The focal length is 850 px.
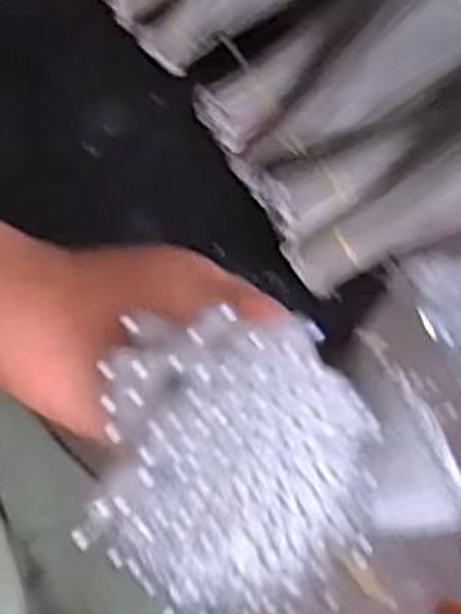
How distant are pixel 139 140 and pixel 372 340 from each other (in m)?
0.225

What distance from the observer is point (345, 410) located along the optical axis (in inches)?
10.23

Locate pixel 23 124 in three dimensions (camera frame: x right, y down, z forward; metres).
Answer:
(-0.146, -0.131, 0.621)

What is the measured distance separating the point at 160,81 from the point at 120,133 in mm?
48

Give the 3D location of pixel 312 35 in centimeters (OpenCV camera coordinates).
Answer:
(5.6, -18.7, 57.4)

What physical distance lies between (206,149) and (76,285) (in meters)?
0.351

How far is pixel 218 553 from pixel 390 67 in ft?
1.226

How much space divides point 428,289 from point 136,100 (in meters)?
0.262

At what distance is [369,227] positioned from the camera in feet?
1.754

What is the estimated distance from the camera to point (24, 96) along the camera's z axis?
620 millimetres

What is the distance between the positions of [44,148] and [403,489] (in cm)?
34.9

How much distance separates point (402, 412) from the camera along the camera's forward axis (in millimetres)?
483

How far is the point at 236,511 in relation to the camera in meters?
0.260

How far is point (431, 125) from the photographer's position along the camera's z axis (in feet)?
1.770

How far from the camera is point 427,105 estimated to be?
0.541m

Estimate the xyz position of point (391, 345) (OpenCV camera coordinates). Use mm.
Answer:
(106, 25, 558)

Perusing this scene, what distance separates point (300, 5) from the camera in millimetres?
590

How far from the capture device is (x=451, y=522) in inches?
19.36
